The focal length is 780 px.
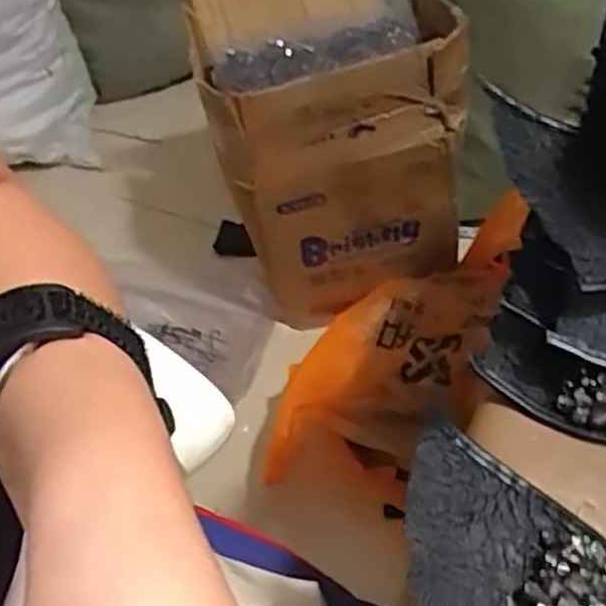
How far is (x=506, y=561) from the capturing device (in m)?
0.29

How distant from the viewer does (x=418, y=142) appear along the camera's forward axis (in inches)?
42.40

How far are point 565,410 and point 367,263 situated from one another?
88.8cm

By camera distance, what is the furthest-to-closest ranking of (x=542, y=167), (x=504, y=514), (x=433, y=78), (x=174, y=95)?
(x=174, y=95), (x=433, y=78), (x=542, y=167), (x=504, y=514)

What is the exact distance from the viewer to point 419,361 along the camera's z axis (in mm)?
1027

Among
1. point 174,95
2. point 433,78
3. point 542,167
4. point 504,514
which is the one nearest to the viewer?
point 504,514

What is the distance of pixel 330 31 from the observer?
1174 mm

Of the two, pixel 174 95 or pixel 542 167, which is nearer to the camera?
pixel 542 167

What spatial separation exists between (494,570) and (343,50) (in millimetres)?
944

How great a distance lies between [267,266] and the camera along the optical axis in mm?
1211

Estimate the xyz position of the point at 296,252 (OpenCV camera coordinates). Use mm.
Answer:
(-7, -69, 1169)

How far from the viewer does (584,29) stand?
1135 mm

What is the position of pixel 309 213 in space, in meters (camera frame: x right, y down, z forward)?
(0.013, -0.118, 1.115)

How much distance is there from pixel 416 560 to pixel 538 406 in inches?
3.64

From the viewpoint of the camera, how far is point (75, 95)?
1628 mm

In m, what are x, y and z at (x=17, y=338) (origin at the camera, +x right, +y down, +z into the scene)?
(-0.087, 0.012, 0.247)

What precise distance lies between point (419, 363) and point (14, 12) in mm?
964

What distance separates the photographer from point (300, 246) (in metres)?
1.16

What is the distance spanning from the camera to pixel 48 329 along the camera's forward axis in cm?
24.8

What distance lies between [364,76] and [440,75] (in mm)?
107

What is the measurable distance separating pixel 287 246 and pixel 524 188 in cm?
83.2

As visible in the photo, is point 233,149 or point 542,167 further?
point 233,149
